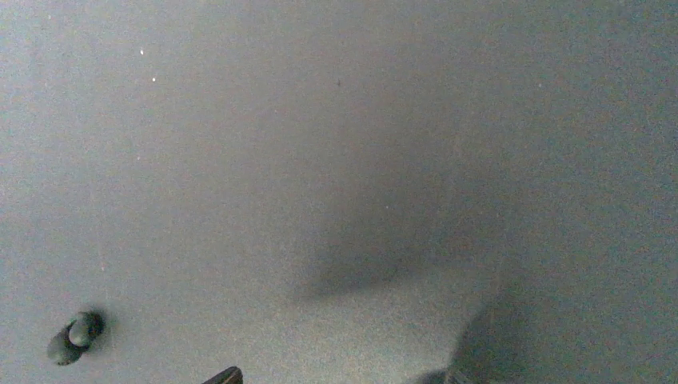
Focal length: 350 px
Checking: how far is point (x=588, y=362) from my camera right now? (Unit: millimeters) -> It's 101 millimeters away.
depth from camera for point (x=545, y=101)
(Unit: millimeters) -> 117 millimeters, roughly.
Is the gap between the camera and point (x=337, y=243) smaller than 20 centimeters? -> Yes
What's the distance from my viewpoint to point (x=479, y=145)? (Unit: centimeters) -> Depth: 12.3 centimeters.
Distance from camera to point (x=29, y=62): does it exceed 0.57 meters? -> No
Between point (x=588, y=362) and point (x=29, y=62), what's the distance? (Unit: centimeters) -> Straight line: 37.5 centimeters.
